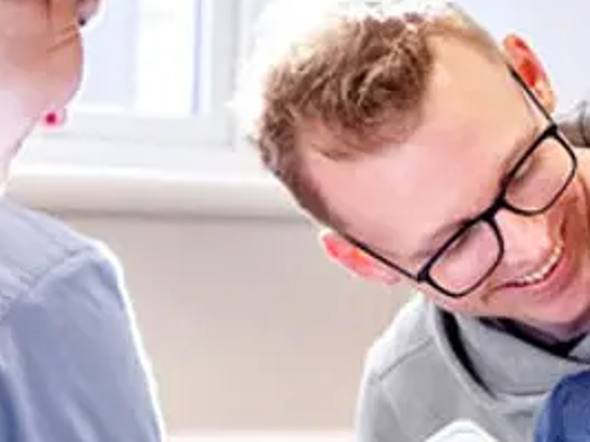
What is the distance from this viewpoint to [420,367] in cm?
159

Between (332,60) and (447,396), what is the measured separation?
1.08 ft

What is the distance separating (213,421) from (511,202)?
0.83 meters

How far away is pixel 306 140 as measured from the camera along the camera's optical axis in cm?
145

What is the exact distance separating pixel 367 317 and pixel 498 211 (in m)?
0.87

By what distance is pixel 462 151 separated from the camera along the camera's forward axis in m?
1.39

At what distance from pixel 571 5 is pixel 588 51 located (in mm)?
65

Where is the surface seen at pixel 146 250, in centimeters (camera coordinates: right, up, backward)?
(-17, -3, -210)

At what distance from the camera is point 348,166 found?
143 centimetres

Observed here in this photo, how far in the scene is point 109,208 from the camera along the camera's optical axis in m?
2.06

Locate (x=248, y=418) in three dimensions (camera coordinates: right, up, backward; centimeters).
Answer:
(-5, -23, -218)

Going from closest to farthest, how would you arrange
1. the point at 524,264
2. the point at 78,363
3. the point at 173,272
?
the point at 78,363
the point at 524,264
the point at 173,272

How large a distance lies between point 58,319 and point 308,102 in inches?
23.6

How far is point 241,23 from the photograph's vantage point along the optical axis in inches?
98.2

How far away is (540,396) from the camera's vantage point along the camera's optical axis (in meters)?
1.48

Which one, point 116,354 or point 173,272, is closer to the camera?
point 116,354

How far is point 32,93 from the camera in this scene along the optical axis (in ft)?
3.34

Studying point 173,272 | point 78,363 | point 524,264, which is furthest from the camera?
point 173,272

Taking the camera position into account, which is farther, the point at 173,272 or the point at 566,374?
the point at 173,272

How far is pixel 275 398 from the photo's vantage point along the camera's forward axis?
220 centimetres

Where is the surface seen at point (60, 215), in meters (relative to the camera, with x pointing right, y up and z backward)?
(-0.26, 0.01, -2.06)

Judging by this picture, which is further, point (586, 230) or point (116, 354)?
point (586, 230)

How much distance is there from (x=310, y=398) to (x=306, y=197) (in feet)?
2.47
